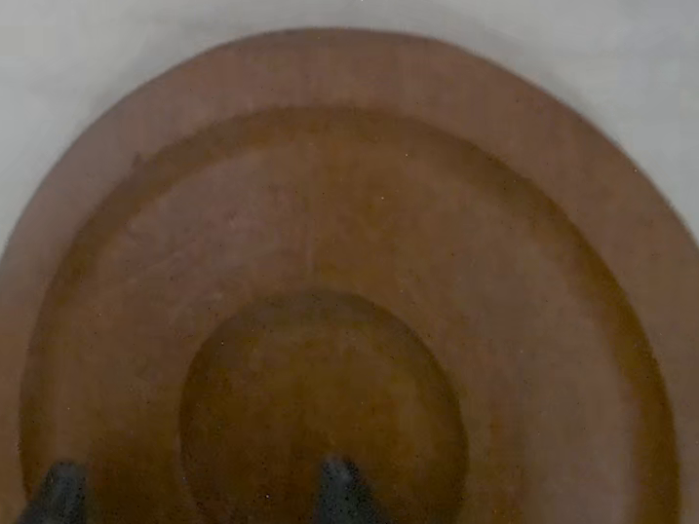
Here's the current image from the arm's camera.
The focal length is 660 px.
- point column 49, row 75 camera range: 10.3 centimeters.
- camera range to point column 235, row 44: 9.2 centimeters.
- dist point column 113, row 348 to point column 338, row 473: 3.6 centimeters.
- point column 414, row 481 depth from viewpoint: 10.3 centimeters.
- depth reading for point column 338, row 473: 9.8 centimeters.
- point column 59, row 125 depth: 10.4 centimeters.
